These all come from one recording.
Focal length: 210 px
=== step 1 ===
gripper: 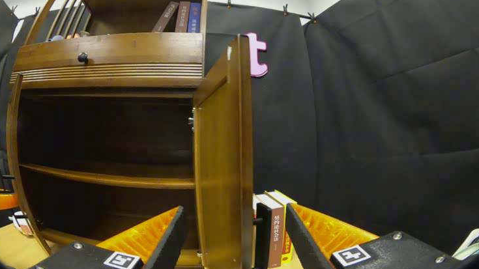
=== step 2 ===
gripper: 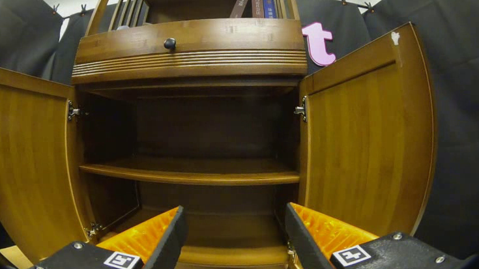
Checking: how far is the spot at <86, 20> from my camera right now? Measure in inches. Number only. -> 35
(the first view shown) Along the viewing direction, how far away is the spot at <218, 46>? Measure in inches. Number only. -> 42
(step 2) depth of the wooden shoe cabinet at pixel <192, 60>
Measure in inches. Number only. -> 15
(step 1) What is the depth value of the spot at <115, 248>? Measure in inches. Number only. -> 3
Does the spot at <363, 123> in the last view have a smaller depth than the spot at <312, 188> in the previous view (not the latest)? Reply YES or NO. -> YES
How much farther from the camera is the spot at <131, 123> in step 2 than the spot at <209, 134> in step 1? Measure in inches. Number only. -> 19
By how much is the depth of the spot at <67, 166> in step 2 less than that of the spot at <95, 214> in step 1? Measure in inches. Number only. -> 14
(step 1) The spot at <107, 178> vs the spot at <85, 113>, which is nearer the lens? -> spot at <107, 178>
